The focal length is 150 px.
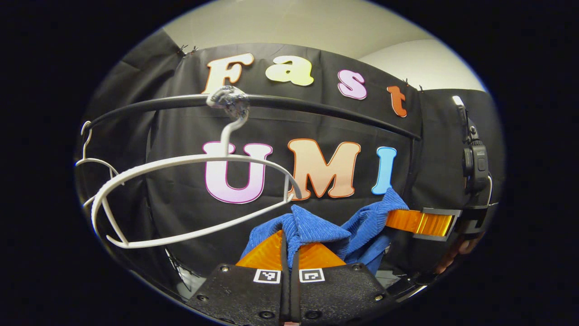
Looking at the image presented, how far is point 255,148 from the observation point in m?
0.579

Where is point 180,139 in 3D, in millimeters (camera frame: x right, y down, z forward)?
(-518, -141, 534)

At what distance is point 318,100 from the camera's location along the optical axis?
56.9cm

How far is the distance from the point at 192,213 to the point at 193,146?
0.360m

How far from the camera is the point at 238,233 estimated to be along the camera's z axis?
1.912ft

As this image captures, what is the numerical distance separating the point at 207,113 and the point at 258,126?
269mm

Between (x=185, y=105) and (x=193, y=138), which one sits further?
(x=193, y=138)

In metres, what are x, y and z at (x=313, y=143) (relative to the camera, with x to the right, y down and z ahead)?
(0.097, -0.102, 0.569)

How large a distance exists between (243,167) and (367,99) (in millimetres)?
721

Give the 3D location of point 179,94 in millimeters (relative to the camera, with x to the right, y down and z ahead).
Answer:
(-593, -433, 513)

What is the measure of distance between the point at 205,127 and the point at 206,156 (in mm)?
560

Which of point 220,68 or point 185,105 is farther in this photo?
point 220,68

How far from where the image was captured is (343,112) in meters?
0.179

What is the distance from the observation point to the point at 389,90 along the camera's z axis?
61.7cm

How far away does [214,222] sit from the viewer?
56.4cm

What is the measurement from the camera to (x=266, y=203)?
23.44 inches

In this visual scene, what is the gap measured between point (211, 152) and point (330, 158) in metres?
0.512

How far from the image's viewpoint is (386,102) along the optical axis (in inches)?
24.24

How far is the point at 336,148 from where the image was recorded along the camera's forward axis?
1.904 feet

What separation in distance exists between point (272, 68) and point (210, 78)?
332 millimetres
